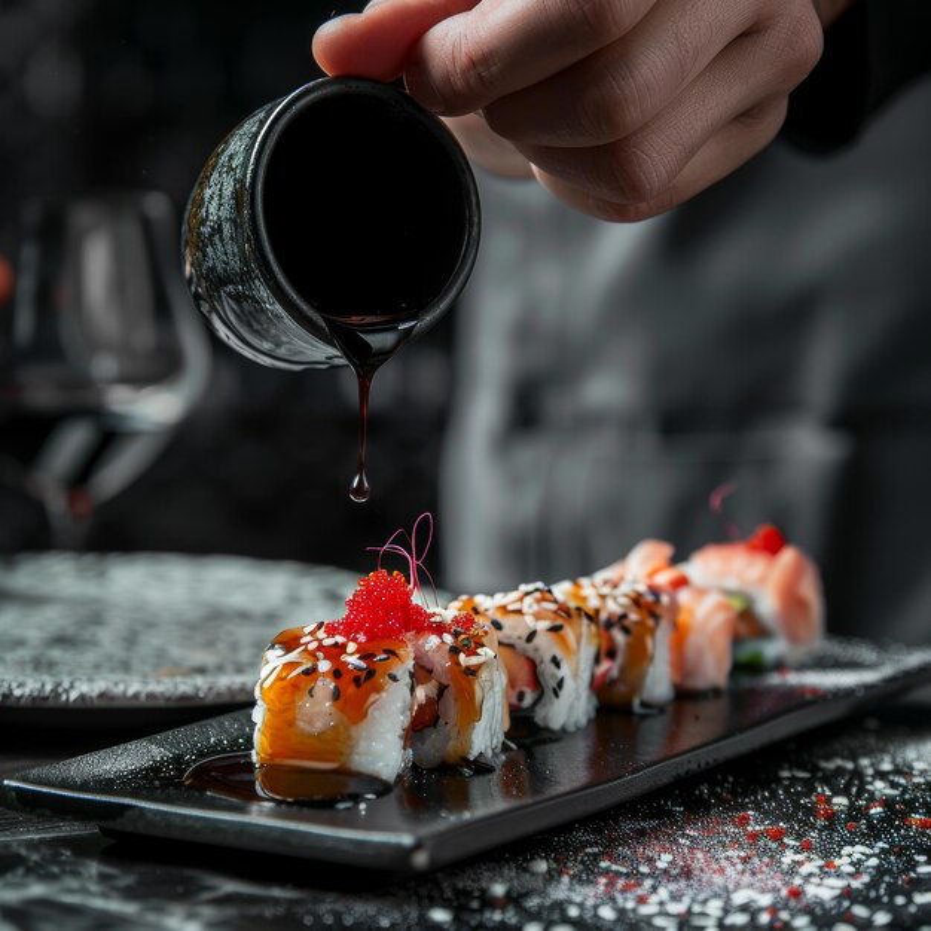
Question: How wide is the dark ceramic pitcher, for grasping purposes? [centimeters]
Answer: 6.3 centimeters

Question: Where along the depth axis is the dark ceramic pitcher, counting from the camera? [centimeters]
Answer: 49.4 centimeters

